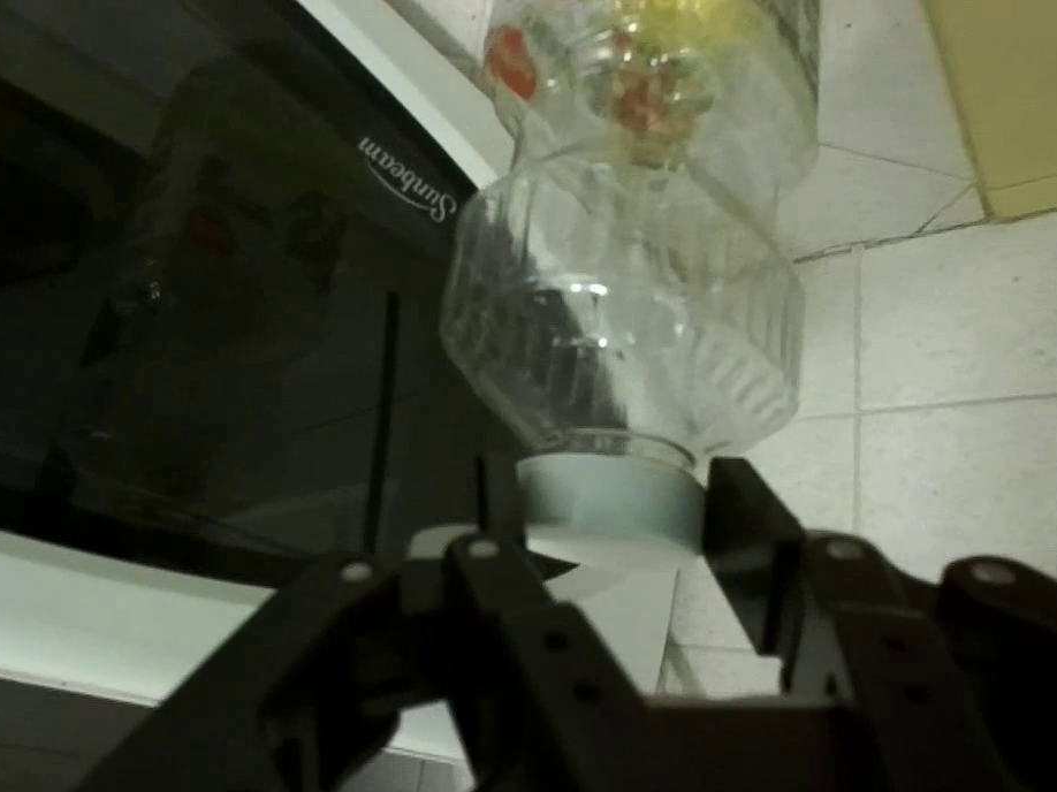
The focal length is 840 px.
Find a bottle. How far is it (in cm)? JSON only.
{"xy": [624, 297], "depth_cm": 15.6}
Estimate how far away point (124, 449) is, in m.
0.211
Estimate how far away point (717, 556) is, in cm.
15.9
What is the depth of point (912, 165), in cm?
33.9
